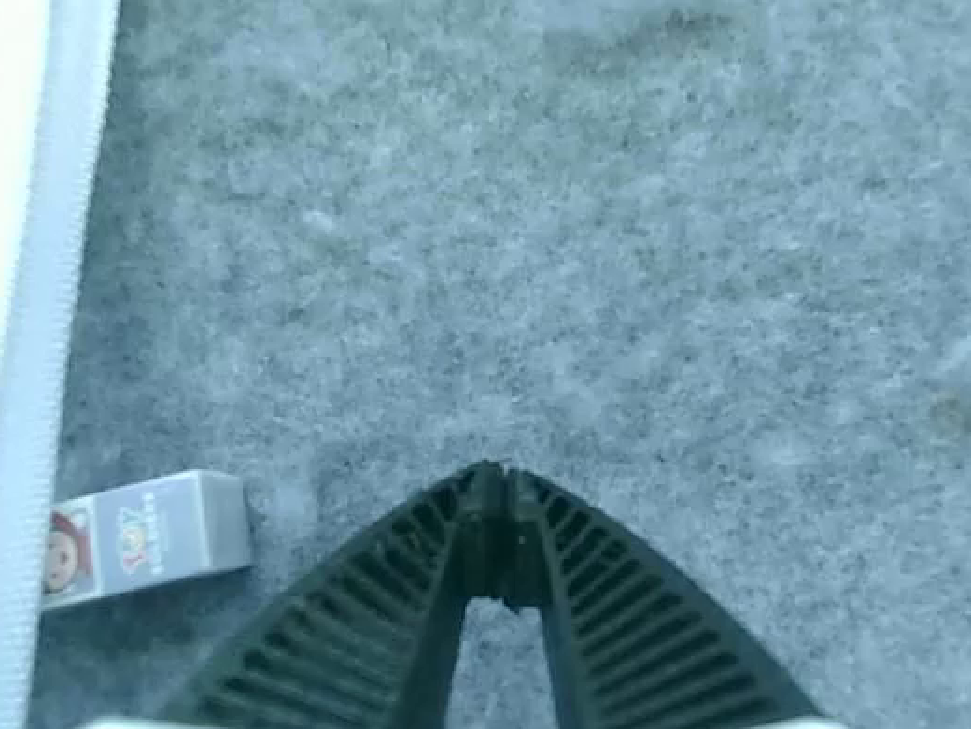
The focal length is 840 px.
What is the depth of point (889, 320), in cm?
14.2
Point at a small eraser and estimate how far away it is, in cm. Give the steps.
Pixel: (140, 537)
Edges: (129, 485), (151, 586)
Size in the image = sqrt((151 - 129)^2 + (586 - 485)^2) = 103 px
True size: about 1.6 cm
Distance from the camera = focal length * true size / size in the image = 840 * 1.6 / 103 = 13.0 cm
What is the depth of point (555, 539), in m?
0.112
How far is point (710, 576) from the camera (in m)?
0.137
